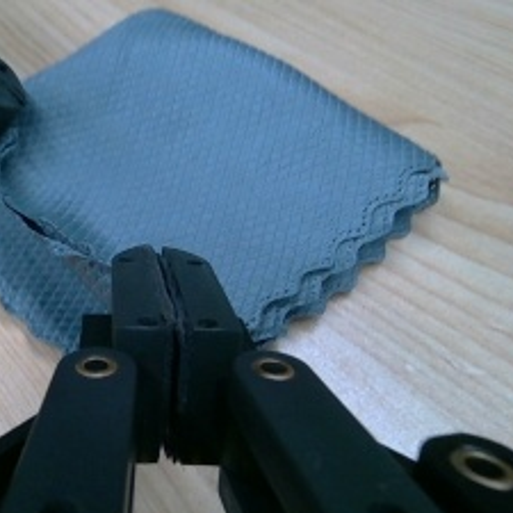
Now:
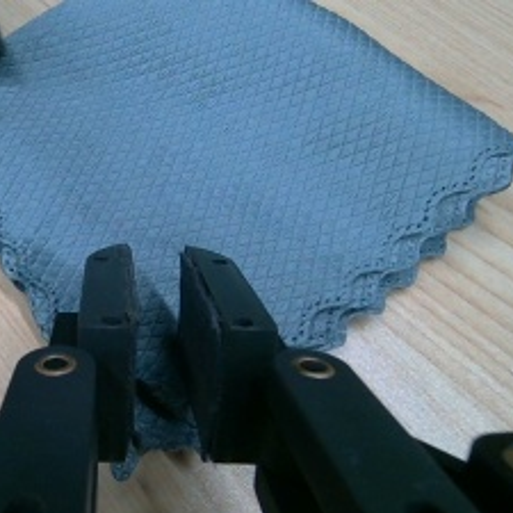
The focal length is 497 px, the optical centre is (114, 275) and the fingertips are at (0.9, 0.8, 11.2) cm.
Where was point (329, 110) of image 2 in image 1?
[278, 138]
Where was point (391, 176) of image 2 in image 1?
[332, 190]
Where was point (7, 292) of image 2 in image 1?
[2, 320]
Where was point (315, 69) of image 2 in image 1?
[265, 105]
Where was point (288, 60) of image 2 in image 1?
[242, 98]
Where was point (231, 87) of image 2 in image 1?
[196, 122]
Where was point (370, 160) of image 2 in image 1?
[314, 177]
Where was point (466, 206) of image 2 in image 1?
[394, 216]
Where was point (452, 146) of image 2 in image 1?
[381, 164]
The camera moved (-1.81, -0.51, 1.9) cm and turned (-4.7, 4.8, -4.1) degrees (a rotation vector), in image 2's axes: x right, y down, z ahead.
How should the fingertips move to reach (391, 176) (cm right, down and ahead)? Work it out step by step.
Match in image 1: (332, 190)
Lens distortion: small
Without the rotation = (332, 190) rotated by (4.7, -4.8, 4.1) degrees = (294, 165)
Parallax in x = 294 - 391 = -97 px
Pixels from centre = 294 - 114 = 180 px
Depth = (focal length · move right - pixels from centre · move ahead) / parallax = (497 · (-1.81) - 180 · 1.9) / (-97) = (-899.57 - 342) / (-97) = -1241.57 / (-97) = 12.8 cm
Right of the camera = (x - centre x) · depth / focal length = (391 - 114) · 12.8 / 497 = 7.1 cm
Down from the camera = (y - centre y) · depth / focal length = (176 - 275) · 12.8 / 497 = -2.5 cm
Offset = (right, down, depth) - fingertips = (7.1, -2.5, 12.8) - (0.9, 0.8, 11.2) = (6.2, -3.3, 1.6) cm
Would the fingertips close on that exact spot? no
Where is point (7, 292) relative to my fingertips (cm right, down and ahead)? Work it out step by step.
Match in image 1: (2, 320)
Lens distortion: small
Without the rotation = (2, 320) rotated by (4.7, -4.8, 4.1) degrees = (-44, 270)
Parallax in x = -44 - 7 = -51 px
Pixels from centre = -44 - 114 = -158 px
Depth = (focal length · move right - pixels from centre · move ahead) / parallax = (497 · (-1.81) - (-158) · 1.9) / (-51) = (-899.57 - (-300.2)) / (-51) = -599.37 / (-51) = 11.8 cm
Right of the camera = (x - centre x) · depth / focal length = (7 - 114) · 11.8 / 497 = -2.5 cm
Down from the camera = (y - centre y) · depth / focal length = (292 - 275) · 11.8 / 497 = 0.4 cm
Offset = (right, down, depth) - fingertips = (-2.5, 0.4, 11.8) - (0.9, 0.8, 11.2) = (-3.4, -0.4, 0.6) cm
Would the fingertips close on that exact spot? maybe
